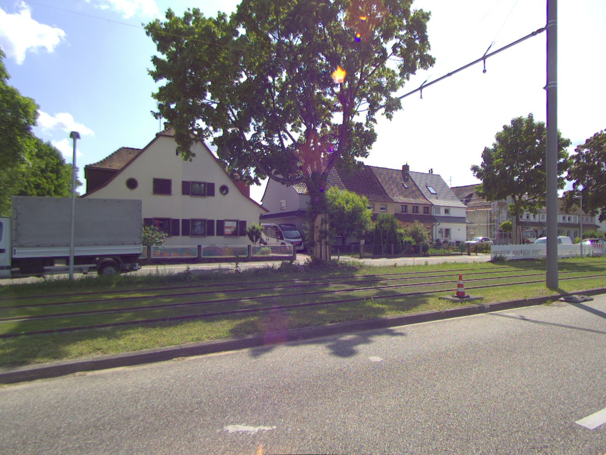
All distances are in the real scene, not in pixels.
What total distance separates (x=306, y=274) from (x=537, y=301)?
764 cm

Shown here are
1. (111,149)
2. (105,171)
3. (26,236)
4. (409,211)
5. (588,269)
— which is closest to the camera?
(26,236)

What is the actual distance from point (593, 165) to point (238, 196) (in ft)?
107

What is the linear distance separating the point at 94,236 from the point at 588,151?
147 feet

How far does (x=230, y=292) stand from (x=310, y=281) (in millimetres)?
2884

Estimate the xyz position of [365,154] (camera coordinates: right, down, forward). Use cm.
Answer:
(327, -363, 1943)

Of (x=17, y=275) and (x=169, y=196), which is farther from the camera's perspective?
(x=169, y=196)

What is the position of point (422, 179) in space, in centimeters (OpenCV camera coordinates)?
(1638, -630, 5097)

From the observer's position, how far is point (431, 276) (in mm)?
14066

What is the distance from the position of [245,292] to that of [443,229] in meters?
43.6

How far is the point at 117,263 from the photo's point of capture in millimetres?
13647

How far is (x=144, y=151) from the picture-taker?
87.7 feet

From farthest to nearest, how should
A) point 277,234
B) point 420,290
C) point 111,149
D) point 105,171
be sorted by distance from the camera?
point 277,234
point 111,149
point 105,171
point 420,290

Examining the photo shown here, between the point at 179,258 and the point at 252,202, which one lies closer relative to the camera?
the point at 179,258

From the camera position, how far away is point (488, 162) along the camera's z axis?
2591 cm

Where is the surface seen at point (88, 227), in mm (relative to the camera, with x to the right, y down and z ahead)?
(-7345, 8, 12895)

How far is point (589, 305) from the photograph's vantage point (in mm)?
8192

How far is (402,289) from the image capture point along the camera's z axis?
10.5 metres

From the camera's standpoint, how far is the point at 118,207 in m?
13.4

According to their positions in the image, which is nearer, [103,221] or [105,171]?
[103,221]

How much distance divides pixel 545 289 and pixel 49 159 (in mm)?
43659

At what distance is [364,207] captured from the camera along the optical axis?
120ft

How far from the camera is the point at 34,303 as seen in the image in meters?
8.40
